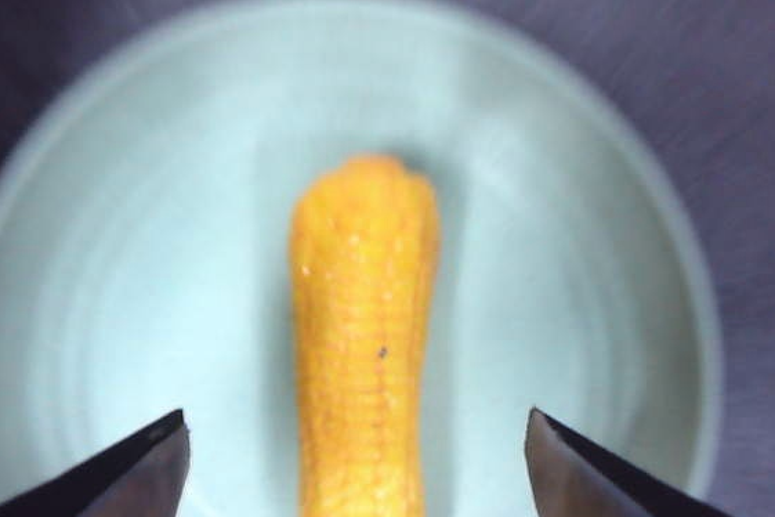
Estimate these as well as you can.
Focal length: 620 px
**Gripper should back off from the corn at pixel column 357, row 440. Down or up in the image?**
up

**Could you check if the corn at pixel column 357, row 440 is to the left or right of the plate at pixel column 87, row 292 in this image?**
right

**Vertical direction only, in the image: which way is the plate at pixel column 87, row 292 from the corn at pixel column 357, row 440, up or down?**
up

**Would the gripper's fingertips be short of the plate at pixel column 87, row 292 after a 3.2 cm push forward?**
Yep

